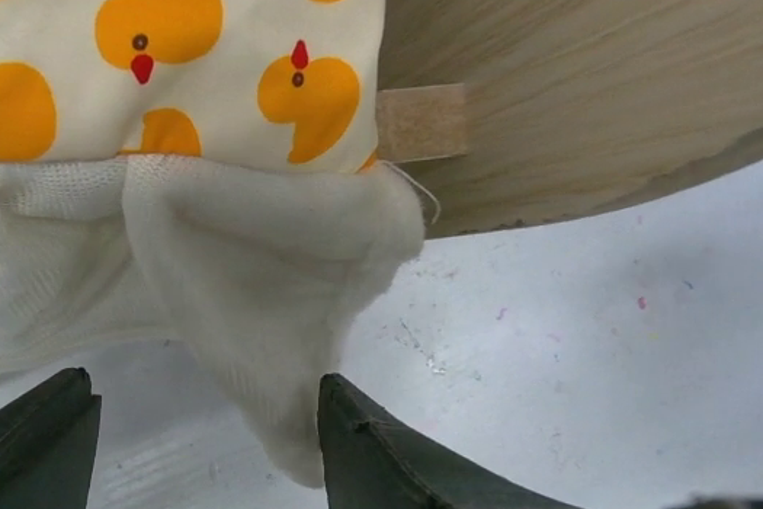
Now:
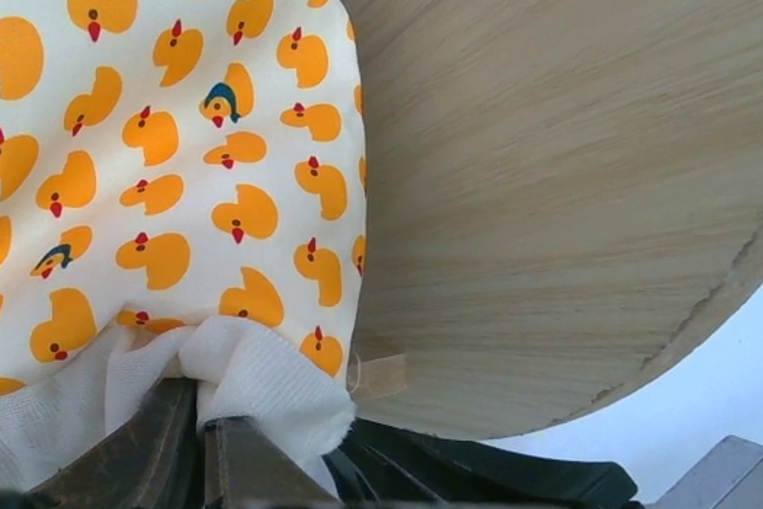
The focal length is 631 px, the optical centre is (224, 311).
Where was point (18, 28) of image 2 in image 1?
out of view
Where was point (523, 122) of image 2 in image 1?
out of view
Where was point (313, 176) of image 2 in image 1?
out of view
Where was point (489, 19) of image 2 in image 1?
out of view
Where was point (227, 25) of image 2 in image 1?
out of view
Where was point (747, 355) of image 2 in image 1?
out of view
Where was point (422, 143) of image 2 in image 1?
out of view
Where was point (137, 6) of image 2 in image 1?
out of view
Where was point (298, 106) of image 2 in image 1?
out of view
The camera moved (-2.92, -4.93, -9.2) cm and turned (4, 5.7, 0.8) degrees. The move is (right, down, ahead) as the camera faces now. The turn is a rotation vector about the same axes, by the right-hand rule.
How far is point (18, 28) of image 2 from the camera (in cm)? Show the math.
Same point in image 1: out of view, so can't triangulate
Depth by eye ~ 12.4 cm
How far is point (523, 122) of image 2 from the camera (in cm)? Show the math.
Same point in image 1: out of view, so can't triangulate
Depth by eye ~ 15.4 cm
